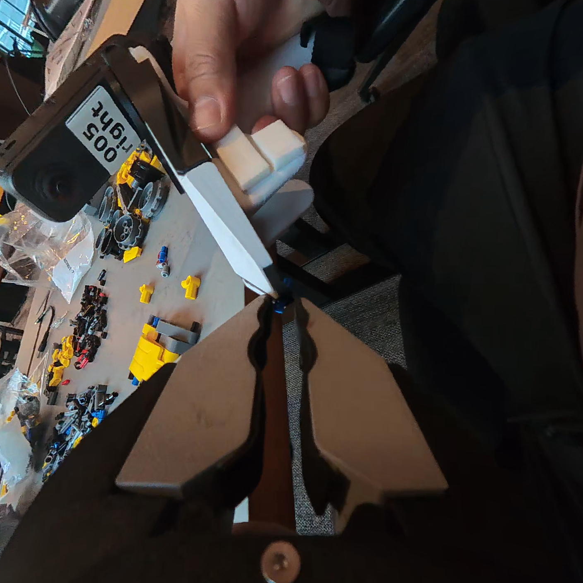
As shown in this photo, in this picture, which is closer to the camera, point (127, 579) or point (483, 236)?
point (127, 579)

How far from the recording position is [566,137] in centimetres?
19.7

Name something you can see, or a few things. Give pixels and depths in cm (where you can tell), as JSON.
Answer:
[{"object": "grey table", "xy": [214, 278], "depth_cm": 23.1}, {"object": "small blue pin", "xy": [279, 307]}, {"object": "wheeled assembly", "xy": [128, 220], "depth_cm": 36.3}]

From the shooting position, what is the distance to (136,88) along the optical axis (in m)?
0.150

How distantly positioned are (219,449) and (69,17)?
1.023 meters

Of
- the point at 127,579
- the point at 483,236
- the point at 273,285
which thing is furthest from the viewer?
the point at 483,236

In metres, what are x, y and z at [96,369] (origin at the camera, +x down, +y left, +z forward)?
(0.085, 0.205, 0.335)

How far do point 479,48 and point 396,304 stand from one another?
2.324ft

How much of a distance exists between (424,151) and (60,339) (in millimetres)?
517

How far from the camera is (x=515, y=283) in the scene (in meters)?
0.191

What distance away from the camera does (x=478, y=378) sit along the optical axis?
10.84 inches

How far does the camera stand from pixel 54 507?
0.055m

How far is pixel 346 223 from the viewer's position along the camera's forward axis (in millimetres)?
388

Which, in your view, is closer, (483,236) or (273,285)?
(273,285)

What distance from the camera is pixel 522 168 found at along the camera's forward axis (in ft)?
0.661

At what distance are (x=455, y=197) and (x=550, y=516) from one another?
19.0 cm

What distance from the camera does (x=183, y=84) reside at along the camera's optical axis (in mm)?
178

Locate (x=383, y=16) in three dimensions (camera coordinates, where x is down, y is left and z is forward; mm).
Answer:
(-143, -49, 200)
